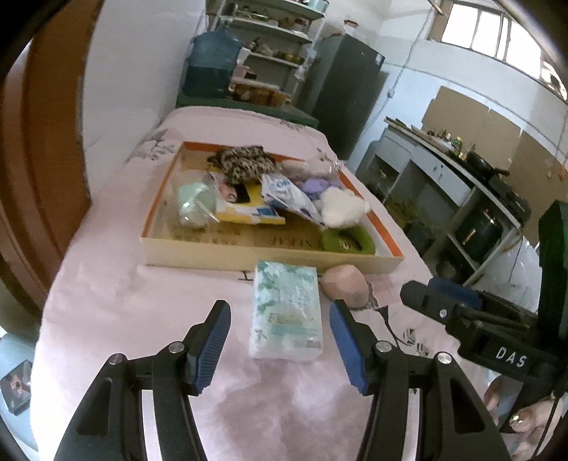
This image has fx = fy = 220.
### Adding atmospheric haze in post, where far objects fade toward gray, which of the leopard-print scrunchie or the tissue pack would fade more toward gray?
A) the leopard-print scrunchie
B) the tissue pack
A

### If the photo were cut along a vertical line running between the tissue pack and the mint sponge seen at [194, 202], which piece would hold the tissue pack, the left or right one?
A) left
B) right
B

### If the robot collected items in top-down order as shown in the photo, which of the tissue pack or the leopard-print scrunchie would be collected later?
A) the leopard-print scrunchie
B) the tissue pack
B

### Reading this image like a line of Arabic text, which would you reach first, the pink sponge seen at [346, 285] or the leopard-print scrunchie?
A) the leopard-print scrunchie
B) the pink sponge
B

